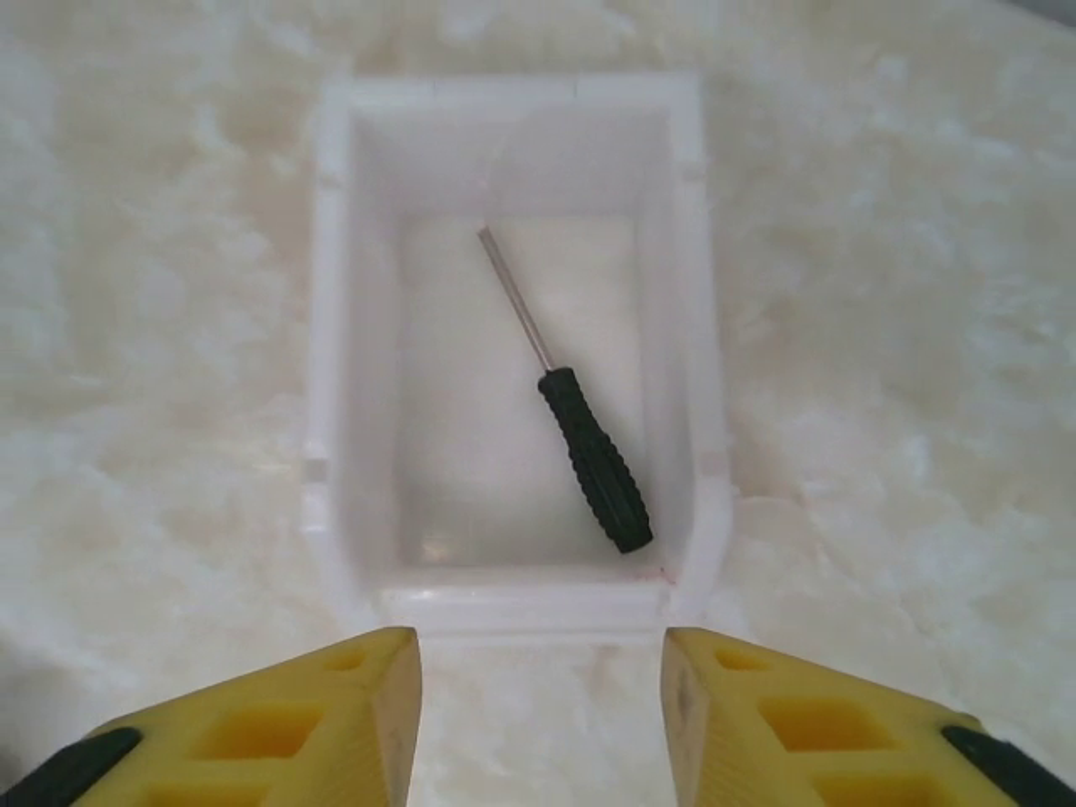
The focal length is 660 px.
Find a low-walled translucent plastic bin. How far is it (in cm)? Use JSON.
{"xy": [449, 525], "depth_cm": 26.1}
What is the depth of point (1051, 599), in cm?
25.6
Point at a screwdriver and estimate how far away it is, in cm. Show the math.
Location: (602, 474)
Opposite edges: (480, 230), (638, 546)
Size in the image = √((638 - 480)² + (546 - 230)²) = 353 px
Actual size ≈ 14.4 cm
Depth = focal length × actual size / size in the image = 660 × 14.4 / 353 = 26.9 cm
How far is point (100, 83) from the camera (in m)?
0.296
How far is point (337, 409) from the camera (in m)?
0.193
